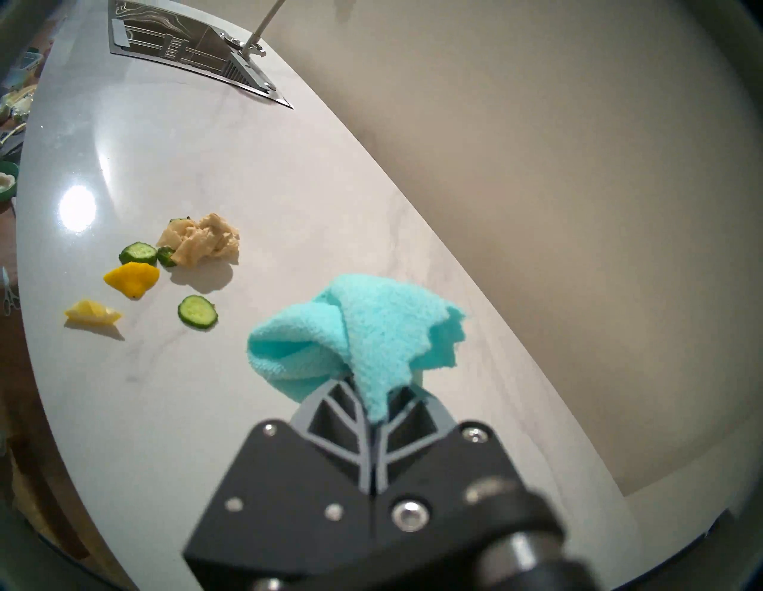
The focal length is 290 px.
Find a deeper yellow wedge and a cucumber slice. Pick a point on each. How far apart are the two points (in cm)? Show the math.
Deeper yellow wedge: pixel (133, 280), depth ≈ 19.6 cm
Cucumber slice: pixel (197, 312), depth ≈ 22.3 cm
Difference across the image ≈ 4.6 cm
Depth difference = 22.3 − 19.6 = 2.7 cm
Total distance = √(difference across the image² + depth difference²) = √(4.6² + 2.7²) = 5.3 cm
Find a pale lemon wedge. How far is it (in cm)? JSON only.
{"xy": [91, 312], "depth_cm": 16.0}
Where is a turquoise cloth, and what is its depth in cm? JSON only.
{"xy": [324, 345], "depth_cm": 10.9}
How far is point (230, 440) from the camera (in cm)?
18.6
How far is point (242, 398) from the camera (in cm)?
21.0
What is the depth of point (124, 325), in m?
0.179
